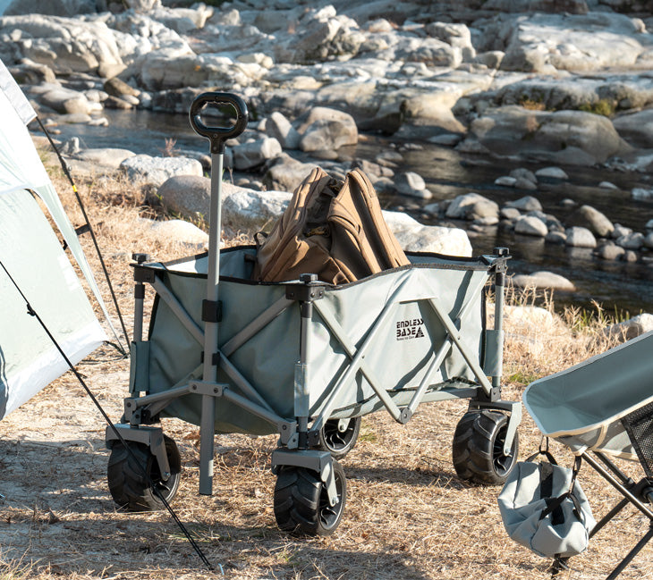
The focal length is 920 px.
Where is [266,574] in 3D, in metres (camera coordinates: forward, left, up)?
(3.19, 0.21, -0.99)

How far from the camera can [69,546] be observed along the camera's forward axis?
131 inches

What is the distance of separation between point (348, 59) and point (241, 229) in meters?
24.8

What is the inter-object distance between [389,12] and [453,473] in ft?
125

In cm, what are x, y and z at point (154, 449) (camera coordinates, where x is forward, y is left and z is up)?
(357, 67, -62)

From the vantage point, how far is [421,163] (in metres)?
20.3

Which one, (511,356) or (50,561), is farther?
(511,356)

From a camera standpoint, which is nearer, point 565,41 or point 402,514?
point 402,514

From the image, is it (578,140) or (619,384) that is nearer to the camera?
(619,384)

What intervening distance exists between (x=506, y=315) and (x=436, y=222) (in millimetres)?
7799

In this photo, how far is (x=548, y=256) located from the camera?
13680mm

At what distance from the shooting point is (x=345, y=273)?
12.2 feet

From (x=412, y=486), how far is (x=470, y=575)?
2.68 feet

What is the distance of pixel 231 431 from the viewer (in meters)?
3.62

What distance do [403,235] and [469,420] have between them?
17.6 feet

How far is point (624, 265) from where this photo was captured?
44.5 ft

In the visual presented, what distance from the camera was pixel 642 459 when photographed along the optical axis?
9.87ft

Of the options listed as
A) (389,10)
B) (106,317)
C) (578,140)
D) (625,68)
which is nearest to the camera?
(106,317)

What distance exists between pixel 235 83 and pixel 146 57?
411cm

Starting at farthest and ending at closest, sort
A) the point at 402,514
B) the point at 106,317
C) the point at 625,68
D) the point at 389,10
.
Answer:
the point at 389,10
the point at 625,68
the point at 106,317
the point at 402,514

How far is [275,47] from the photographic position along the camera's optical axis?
35969 millimetres

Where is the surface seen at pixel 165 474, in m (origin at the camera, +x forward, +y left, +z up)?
(3.65, 0.64, -0.74)

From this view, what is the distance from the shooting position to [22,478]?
392 centimetres
